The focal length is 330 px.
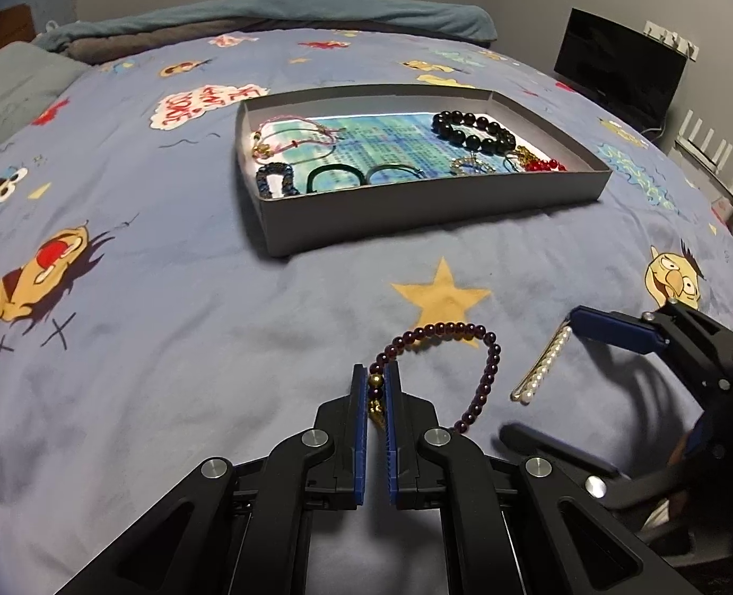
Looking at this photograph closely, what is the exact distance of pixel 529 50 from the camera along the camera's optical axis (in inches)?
55.38

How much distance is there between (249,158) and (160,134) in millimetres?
140

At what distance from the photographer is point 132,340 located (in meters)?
0.12

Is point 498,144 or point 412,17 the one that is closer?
point 498,144

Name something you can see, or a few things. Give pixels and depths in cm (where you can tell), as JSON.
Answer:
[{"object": "dark monitor", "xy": [621, 71]}, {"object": "dark red bead bracelet", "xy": [488, 367]}, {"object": "grey jewelry tray", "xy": [430, 209], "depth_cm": 17.7}, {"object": "rolled blanket", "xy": [271, 24], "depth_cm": 78.3}, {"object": "black bead bracelet", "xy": [472, 127]}, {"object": "pearl hair clip", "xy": [541, 367], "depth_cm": 14.4}]

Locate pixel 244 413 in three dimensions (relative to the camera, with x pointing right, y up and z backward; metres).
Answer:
(-0.047, -0.044, -0.113)

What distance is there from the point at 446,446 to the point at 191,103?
0.43m

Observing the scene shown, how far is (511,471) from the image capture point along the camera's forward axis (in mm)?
69

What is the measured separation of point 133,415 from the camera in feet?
0.32

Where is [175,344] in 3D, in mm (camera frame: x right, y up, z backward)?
(-81, -20, -121)

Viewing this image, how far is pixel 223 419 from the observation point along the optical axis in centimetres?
11.0

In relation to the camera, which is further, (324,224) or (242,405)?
(324,224)

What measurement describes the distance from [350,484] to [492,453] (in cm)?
8.0

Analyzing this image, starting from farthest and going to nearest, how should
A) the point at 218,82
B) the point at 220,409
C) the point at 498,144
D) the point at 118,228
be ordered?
the point at 218,82 → the point at 498,144 → the point at 118,228 → the point at 220,409

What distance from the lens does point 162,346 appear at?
0.12 m

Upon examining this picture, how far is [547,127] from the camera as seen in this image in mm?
273

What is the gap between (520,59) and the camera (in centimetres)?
150.5

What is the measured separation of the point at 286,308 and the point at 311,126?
0.21 meters
